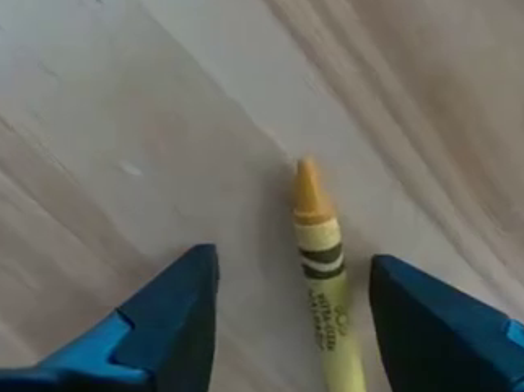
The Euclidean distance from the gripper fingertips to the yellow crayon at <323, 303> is 0.7 cm.
